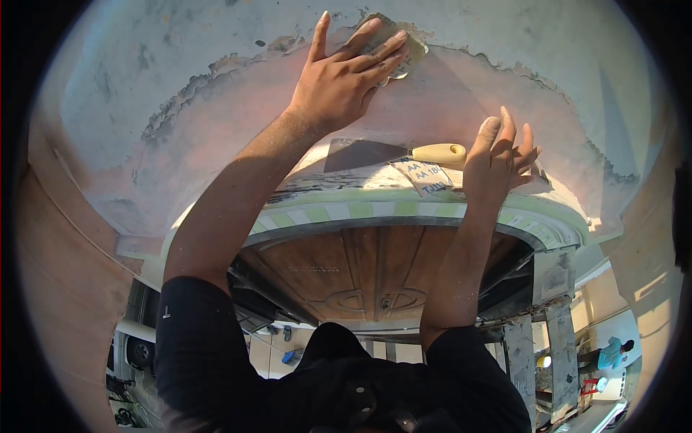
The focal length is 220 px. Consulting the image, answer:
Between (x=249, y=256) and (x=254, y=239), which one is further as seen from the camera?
(x=249, y=256)

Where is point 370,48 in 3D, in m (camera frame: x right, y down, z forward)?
(0.021, -0.214, 0.220)

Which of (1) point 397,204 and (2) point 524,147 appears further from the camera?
(1) point 397,204

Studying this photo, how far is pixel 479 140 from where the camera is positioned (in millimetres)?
219

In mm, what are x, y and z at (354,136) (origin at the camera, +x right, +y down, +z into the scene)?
(2, -128, 338)

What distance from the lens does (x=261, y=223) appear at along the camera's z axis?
545 mm

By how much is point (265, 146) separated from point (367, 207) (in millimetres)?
292

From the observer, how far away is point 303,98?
0.236 metres

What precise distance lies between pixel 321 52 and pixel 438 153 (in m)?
0.206

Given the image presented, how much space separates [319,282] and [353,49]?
1.174m

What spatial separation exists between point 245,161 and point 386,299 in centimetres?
148.8

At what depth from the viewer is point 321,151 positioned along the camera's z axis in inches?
13.13

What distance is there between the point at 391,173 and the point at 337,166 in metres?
0.078

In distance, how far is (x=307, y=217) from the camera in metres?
0.514

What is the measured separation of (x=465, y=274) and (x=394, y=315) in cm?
209.2

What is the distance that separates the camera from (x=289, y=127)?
0.791 feet

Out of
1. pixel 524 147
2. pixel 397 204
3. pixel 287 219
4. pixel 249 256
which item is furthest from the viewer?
pixel 249 256

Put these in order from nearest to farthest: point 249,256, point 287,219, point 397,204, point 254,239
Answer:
point 397,204
point 287,219
point 254,239
point 249,256

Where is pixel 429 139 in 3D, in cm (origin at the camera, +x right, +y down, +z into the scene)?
(12.6, -12.8, 33.5)

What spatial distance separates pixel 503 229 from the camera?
56.4 centimetres

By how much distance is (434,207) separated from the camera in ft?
1.571

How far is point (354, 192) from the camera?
0.298m
